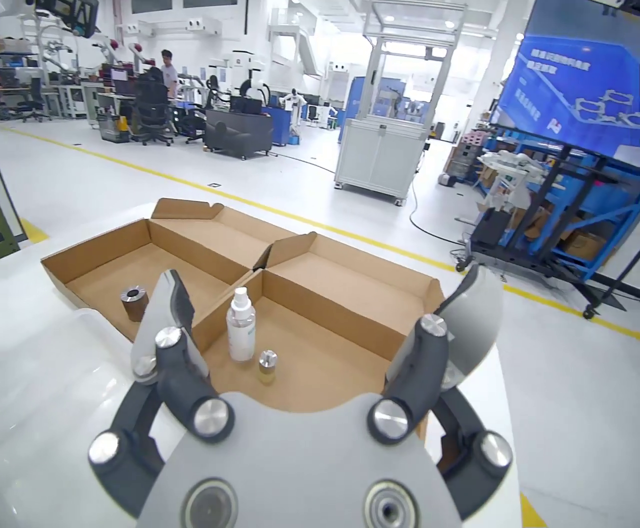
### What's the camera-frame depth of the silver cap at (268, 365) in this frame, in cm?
It's 33.8 centimetres away.

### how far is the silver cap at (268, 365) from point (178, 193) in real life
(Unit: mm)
Roughly 2705 millimetres in a straight line.

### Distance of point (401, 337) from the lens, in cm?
The camera is 38.4 centimetres from point (401, 337).

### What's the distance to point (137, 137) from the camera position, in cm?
Its depth is about 402.9 centimetres.

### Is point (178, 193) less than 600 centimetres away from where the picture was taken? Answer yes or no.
yes

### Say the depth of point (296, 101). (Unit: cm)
I'd say 518.6 centimetres.

